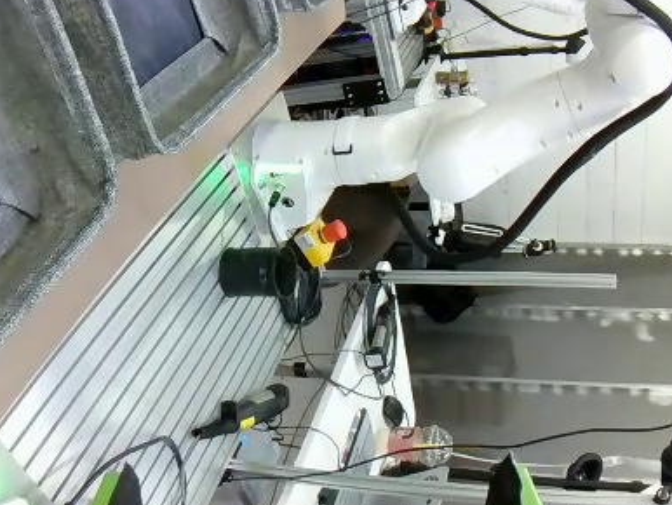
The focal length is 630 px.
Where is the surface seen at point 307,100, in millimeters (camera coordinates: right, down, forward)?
(-99, -562, 2283)

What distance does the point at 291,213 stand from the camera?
3.602 feet

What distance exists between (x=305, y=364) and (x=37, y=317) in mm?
779

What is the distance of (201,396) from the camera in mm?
900

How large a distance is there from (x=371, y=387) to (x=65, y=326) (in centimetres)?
90.5

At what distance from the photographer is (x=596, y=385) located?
10.276ft

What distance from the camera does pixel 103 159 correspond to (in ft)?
1.305

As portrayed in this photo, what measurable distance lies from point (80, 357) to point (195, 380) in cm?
24.7

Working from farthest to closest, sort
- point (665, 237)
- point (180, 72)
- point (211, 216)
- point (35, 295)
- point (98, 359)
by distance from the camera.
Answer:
point (665, 237), point (211, 216), point (98, 359), point (180, 72), point (35, 295)

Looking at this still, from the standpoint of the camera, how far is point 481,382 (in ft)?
10.834

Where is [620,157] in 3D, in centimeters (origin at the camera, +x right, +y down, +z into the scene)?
(173.9, -60.5, 358.5)

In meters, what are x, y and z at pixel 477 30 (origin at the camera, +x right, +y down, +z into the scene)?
(0.632, -0.983, 2.638)

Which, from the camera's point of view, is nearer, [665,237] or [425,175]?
[425,175]

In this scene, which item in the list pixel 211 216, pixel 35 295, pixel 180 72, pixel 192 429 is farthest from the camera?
pixel 211 216

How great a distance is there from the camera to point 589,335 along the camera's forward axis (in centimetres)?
339.4

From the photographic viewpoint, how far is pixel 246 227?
104.4cm

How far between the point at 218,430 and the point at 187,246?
0.285 meters

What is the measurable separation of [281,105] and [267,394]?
1.731 feet

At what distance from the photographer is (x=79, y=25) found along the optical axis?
16.12 inches

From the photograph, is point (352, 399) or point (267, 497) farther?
point (352, 399)

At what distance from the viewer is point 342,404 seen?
116.5 cm

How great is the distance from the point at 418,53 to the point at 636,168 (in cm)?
206.0

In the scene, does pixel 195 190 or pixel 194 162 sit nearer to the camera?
pixel 194 162
